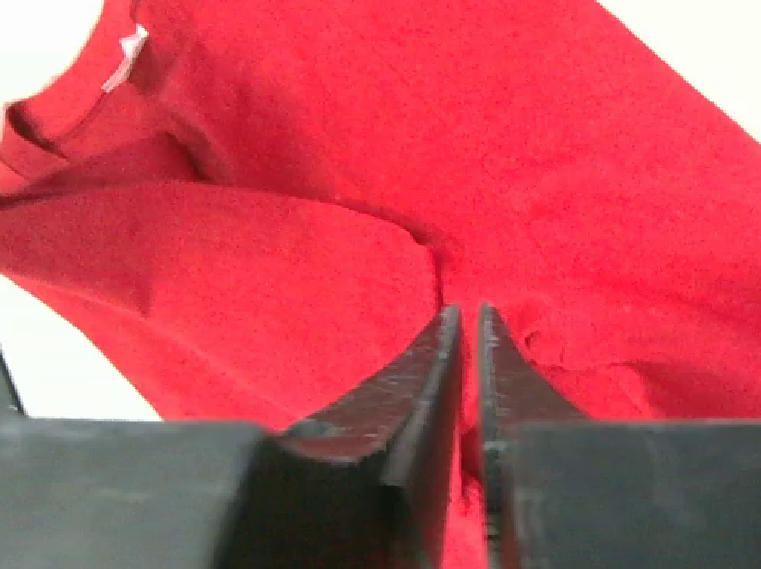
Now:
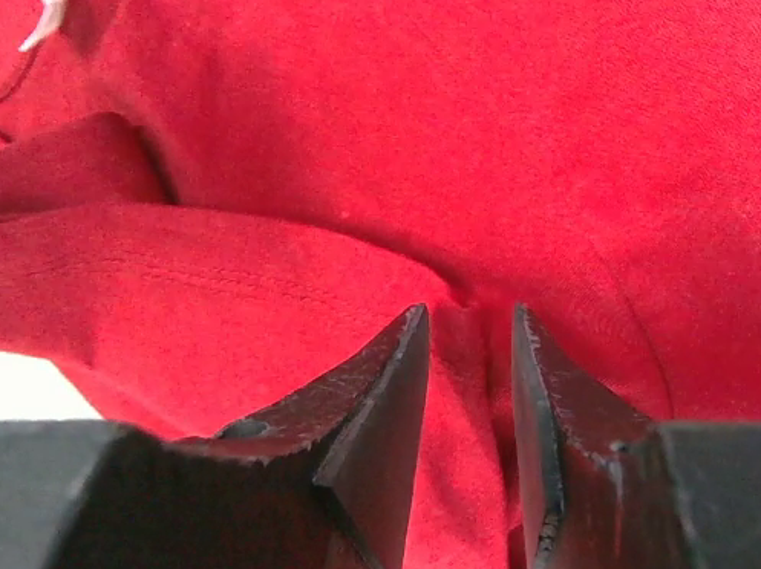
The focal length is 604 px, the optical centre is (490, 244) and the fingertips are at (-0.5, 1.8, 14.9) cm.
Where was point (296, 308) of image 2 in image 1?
[303, 260]
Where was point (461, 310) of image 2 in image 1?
[425, 252]
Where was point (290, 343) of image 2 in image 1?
[298, 286]
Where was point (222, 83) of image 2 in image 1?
[251, 105]
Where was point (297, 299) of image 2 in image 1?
[304, 253]
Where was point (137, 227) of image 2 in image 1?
[184, 201]
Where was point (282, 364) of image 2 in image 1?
[292, 302]
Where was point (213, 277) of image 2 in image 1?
[242, 239]
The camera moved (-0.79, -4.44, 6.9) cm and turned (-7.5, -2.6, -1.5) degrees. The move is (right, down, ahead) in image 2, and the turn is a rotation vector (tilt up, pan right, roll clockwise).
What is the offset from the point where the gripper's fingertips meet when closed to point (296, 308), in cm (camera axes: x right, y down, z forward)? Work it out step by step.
In image 1: (303, 260)
Lens distortion: small
With the camera's turn undone = (303, 260) rotated by (7.5, 2.6, 1.5) degrees = (332, 176)
Disparity in y = 176 − 308 = -132 px
Pixels from centre = 176 − 244 = -68 px
Depth = (focal length × move down − pixels from centre × move ahead) / disparity = (604 × (-4.44) − (-68) × 6.9) / (-132) = (-2681.76 − (-469.2)) / (-132) = -2212.56 / (-132) = 16.8 cm
Right of the camera = (x − centre x) × depth / focal length = (296 − 490) × 16.8 / 604 = -5.4 cm
Down from the camera = (y − centre y) × depth / focal length = (308 − 244) × 16.8 / 604 = 1.8 cm
Offset = (right, down, depth) − fingertips = (-5.4, 1.8, 16.8) − (-0.5, 1.8, 14.9) = (-4.9, 0.0, 1.9) cm
Would the fingertips close on that exact spot? maybe
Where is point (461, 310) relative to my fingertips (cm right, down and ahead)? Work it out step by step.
In image 1: (425, 252)
Lens distortion: small
With the camera's turn undone = (425, 252) rotated by (7.5, 2.6, 1.5) degrees = (453, 171)
Disparity in y = 171 − 310 = -139 px
Pixels from centre = 171 − 244 = -73 px
Depth = (focal length × move down − pixels from centre × move ahead) / disparity = (604 × (-4.44) − (-73) × 6.9) / (-139) = (-2681.76 − (-503.7)) / (-139) = -2178.06 / (-139) = 15.7 cm
Right of the camera = (x − centre x) × depth / focal length = (461 − 490) × 15.7 / 604 = -0.8 cm
Down from the camera = (y − centre y) × depth / focal length = (310 − 244) × 15.7 / 604 = 1.7 cm
Offset = (right, down, depth) − fingertips = (-0.8, 1.7, 15.7) − (-0.5, 1.8, 14.9) = (-0.3, -0.1, 0.8) cm
Would the fingertips close on that exact spot? maybe
